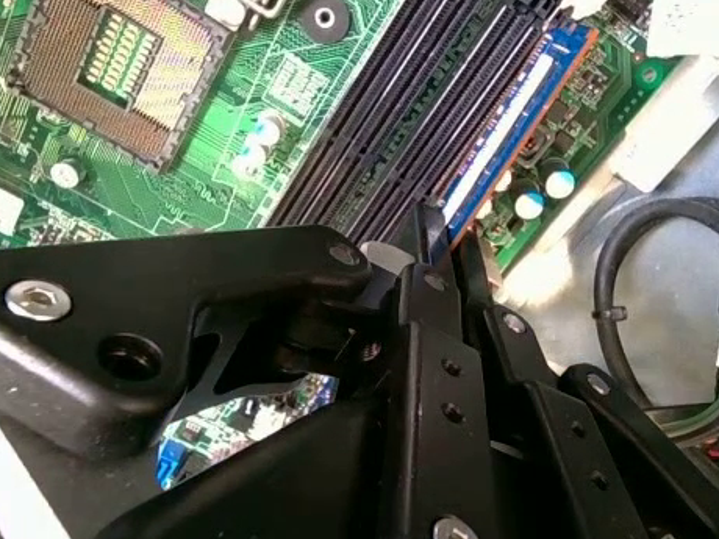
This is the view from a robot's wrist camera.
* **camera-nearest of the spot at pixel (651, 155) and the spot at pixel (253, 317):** The spot at pixel (253, 317)
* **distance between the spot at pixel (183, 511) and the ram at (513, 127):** 11.5 centimetres
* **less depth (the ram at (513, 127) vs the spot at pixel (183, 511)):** The spot at pixel (183, 511)
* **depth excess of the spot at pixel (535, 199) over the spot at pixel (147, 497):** 9.2 centimetres
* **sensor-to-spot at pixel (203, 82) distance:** 15.9 centimetres
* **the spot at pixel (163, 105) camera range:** 16.4 centimetres
